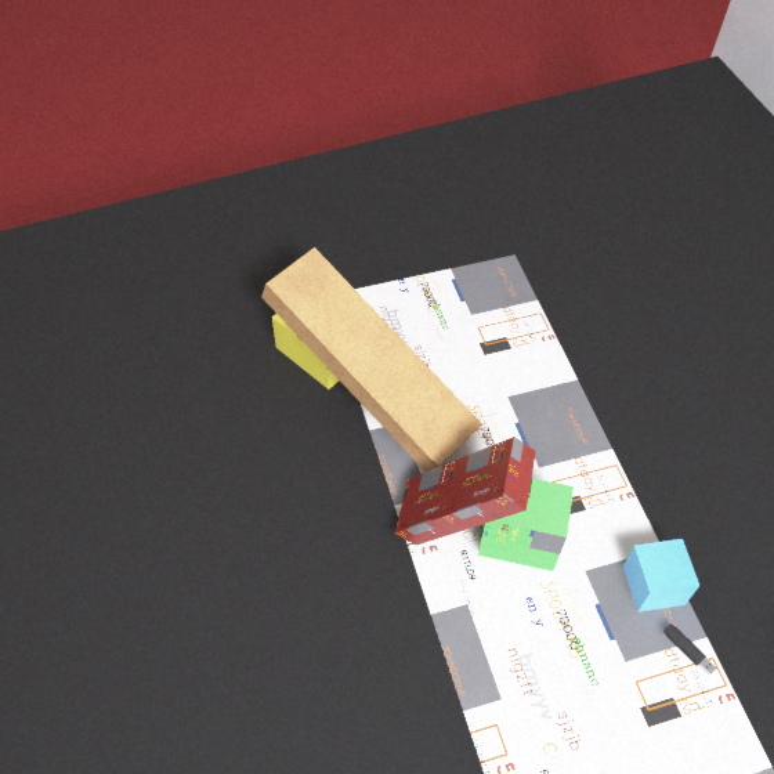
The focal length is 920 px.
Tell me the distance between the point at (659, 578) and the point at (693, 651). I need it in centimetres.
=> 6.8 centimetres
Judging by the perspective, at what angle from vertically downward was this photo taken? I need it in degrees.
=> 35 deg
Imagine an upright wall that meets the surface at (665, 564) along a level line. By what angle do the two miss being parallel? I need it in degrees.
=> 90 deg
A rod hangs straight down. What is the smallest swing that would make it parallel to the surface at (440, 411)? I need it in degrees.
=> 70 deg
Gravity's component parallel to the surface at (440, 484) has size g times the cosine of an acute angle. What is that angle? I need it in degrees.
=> 38 deg
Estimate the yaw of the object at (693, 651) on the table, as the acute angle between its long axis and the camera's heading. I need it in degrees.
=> 41 deg
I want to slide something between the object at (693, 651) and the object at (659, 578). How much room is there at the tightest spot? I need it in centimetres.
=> 1.7 centimetres
